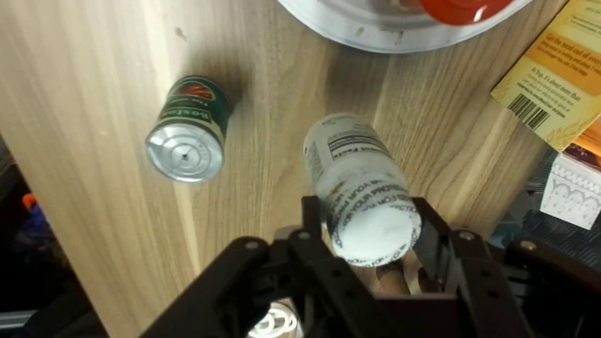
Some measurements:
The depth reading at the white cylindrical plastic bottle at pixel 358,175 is 15.4 cm.
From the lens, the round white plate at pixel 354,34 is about 21.3 cm away.
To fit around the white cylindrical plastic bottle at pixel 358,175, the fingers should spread 4.2 cm.
